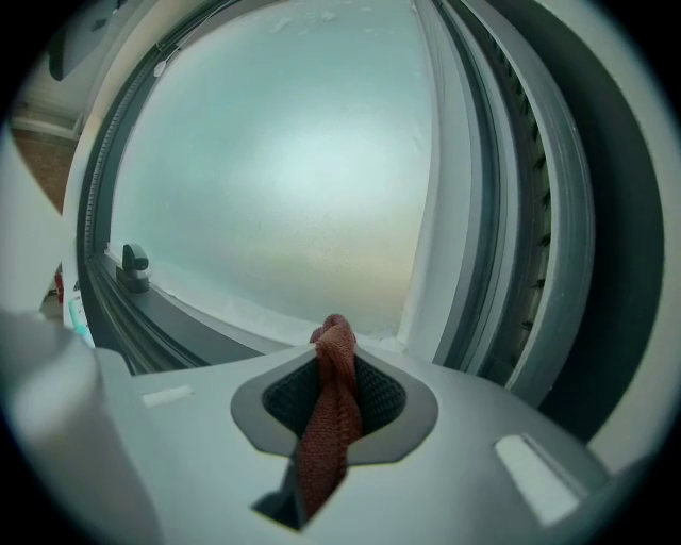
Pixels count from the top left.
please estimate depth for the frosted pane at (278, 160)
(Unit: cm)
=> approx. 12.2 cm
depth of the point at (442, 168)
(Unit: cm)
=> approx. 9.6 cm
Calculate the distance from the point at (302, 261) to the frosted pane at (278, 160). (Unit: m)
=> approx. 0.093 m
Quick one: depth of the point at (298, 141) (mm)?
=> approx. 118 mm
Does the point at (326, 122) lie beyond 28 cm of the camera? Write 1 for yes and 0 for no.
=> 0
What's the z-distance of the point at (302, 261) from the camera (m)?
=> approx. 0.128 m
